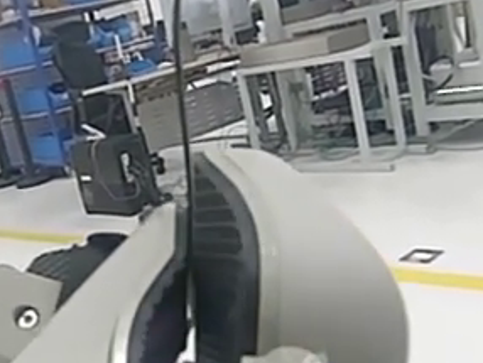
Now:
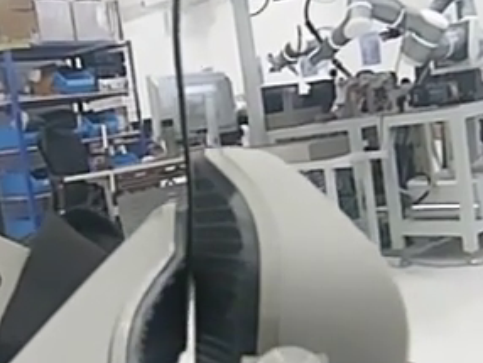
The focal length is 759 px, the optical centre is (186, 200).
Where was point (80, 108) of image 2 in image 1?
[91, 18]
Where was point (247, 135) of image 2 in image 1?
[263, 32]
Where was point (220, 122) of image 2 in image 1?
[234, 20]
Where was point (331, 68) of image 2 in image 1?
out of view
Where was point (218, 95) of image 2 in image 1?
out of view
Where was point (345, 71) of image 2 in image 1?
out of view
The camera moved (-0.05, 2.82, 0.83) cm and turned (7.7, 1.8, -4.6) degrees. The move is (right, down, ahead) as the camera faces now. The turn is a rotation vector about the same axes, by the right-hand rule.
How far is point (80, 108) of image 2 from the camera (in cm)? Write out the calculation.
Same point in image 1: (91, 18)
Lens distortion: small
Without the rotation = (91, 18) rotated by (-7.7, -1.8, 4.6) degrees = (80, 115)
Shift in y = 115 - 108 = 7 px, too small to triangulate
Depth by eye ≈ 558.1 cm
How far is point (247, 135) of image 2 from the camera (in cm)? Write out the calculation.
Same point in image 1: (263, 32)
Lens distortion: small
Without the rotation = (263, 32) rotated by (-7.7, -1.8, 4.6) degrees = (247, 142)
Shift in y = 142 - 135 = 7 px, too small to triangulate
Depth by eye ≈ 487.2 cm
